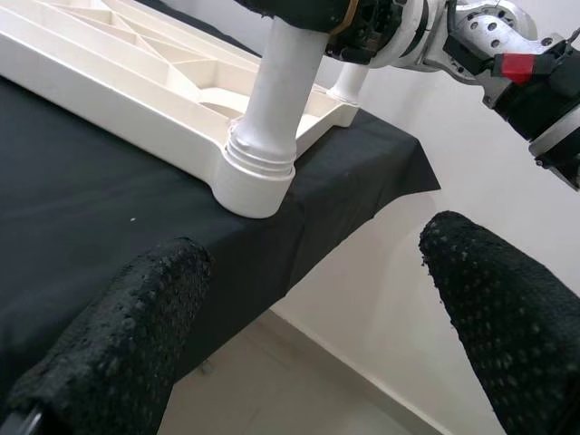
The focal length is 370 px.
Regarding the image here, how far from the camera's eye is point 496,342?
7.1cm

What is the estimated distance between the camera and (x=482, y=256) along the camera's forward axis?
0.077 meters

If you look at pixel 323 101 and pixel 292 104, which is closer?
pixel 292 104

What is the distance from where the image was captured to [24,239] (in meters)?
0.202

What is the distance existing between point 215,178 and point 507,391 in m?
0.258

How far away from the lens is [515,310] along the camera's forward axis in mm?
66

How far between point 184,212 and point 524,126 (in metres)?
0.255

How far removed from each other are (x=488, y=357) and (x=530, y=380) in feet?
0.036

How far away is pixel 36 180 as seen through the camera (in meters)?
0.242

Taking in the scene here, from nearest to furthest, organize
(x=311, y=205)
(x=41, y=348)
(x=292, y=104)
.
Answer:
(x=41, y=348)
(x=292, y=104)
(x=311, y=205)

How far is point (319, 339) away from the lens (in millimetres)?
999

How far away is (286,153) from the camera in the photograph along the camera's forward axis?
28.1 centimetres

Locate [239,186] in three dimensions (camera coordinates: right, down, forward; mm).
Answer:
(-40, -23, 282)

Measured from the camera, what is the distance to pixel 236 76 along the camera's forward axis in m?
0.519

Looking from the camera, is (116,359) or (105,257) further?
(105,257)

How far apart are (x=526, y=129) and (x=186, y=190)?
0.846 ft

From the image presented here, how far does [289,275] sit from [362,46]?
0.226 m

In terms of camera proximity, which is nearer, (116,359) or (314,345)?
(116,359)

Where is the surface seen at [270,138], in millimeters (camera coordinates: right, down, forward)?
(-16, -58, 271)

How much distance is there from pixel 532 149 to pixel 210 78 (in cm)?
40.3

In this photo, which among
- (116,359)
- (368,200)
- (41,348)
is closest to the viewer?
(116,359)

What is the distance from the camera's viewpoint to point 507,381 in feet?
0.221

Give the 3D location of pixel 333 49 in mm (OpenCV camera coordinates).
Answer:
(28, -114, 252)
